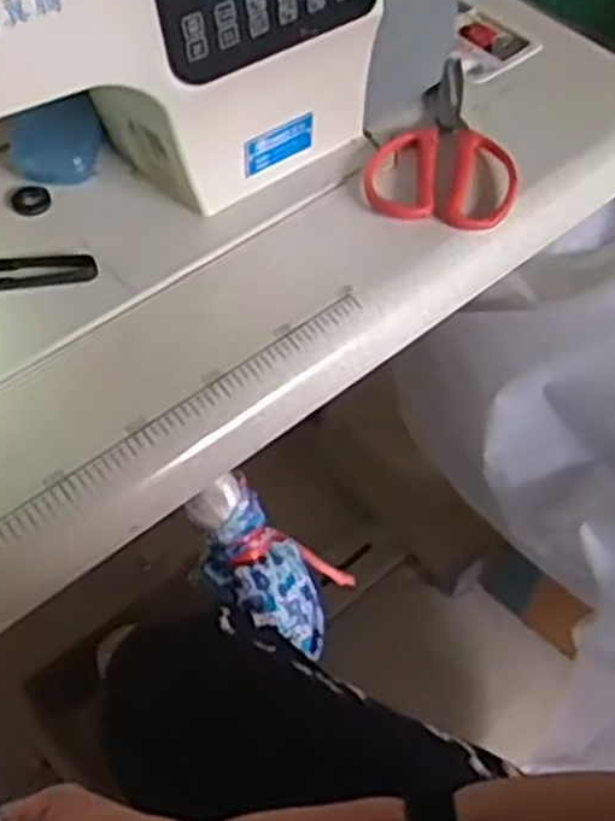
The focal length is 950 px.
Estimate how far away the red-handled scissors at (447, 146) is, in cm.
68.1
